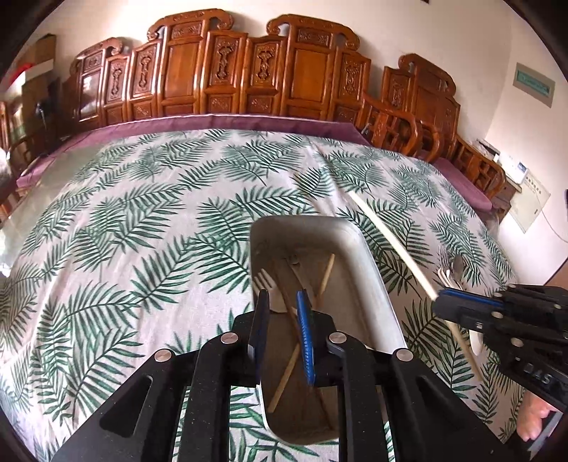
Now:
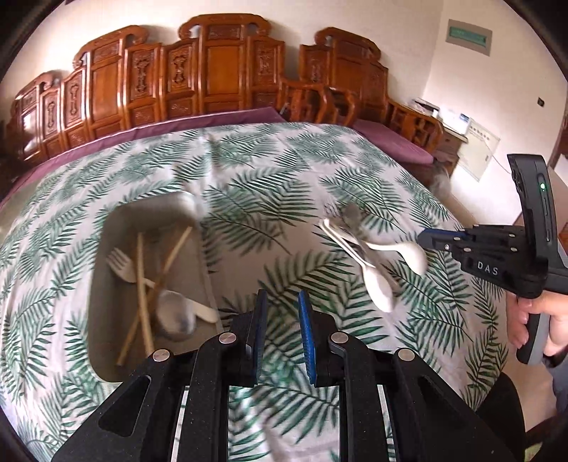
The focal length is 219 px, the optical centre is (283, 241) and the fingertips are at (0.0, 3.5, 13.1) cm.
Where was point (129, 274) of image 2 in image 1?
[275, 302]
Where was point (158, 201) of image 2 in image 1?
[310, 222]
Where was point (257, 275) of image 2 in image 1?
[401, 316]
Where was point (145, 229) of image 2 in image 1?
[283, 247]
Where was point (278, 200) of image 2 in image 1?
[403, 240]
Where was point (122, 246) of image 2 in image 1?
[264, 266]
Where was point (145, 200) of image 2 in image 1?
[294, 217]
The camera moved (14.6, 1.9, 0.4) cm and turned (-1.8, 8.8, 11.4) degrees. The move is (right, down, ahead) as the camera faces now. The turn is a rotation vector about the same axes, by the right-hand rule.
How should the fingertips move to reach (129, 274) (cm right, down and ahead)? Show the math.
Same point in image 1: (275, 302)
Lens distortion: too large to triangulate
Depth by eye ≈ 20.1 cm
Right of the camera ≈ -17.6 cm
Down from the camera ≈ 3.7 cm
From the fingertips = (right, down, depth) - fingertips = (-17.6, 3.7, 20.1) - (0.0, 3.5, 13.1) = (-17.6, 0.2, 7.0) cm
Between the fingers? no
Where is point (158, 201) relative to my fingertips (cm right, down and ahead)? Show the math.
Same point in image 1: (310, 222)
Lens distortion: too large to triangulate
Depth by eye ≈ 23.4 cm
Right of the camera ≈ -15.5 cm
Down from the camera ≈ -5.0 cm
From the fingertips = (right, down, depth) - fingertips = (-15.5, -5.0, 23.4) - (0.0, 3.5, 13.1) = (-15.5, -8.5, 10.3) cm
Between the fingers? no
